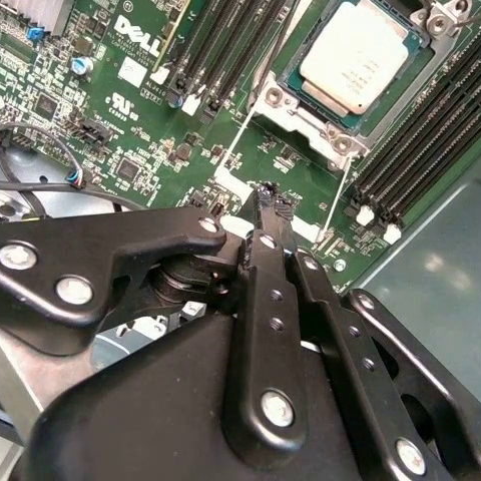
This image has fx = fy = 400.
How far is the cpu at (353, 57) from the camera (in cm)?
20.2
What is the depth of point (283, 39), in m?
0.200
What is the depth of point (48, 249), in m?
0.076
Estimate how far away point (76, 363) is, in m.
0.069
